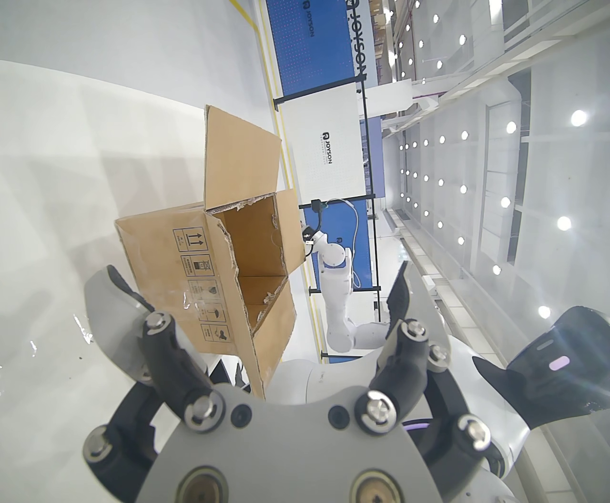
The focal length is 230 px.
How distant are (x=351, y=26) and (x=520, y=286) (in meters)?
5.39

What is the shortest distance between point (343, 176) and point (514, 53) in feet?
12.59

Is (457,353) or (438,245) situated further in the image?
(438,245)

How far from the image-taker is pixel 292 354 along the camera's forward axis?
3055mm

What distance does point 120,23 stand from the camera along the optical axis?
0.96 m

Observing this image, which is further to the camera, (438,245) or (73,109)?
(438,245)

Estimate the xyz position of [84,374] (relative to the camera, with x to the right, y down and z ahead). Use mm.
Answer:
(-268, 153, 275)

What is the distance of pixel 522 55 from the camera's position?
129.93 inches

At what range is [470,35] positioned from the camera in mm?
4059

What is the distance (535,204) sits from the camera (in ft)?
12.89

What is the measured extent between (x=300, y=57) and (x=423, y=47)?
203.48 inches

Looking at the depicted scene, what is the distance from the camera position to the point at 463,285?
5.74 m

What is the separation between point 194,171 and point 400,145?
8095 millimetres

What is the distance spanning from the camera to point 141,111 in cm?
38.3

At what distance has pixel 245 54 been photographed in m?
2.21

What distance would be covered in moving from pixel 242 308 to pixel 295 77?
10.918 feet

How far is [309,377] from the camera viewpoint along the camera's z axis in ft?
2.08

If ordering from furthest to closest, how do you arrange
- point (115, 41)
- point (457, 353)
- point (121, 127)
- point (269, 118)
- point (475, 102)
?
1. point (475, 102)
2. point (269, 118)
3. point (115, 41)
4. point (457, 353)
5. point (121, 127)

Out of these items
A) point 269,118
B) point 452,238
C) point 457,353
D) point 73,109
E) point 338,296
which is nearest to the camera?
point 73,109

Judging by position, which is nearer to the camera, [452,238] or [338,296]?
[338,296]

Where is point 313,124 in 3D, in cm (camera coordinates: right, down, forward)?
(28.3, -169.4, 290.2)

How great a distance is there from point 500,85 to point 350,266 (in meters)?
6.29

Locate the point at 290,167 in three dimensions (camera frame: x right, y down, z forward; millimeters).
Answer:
(-6, -1245, 3201)
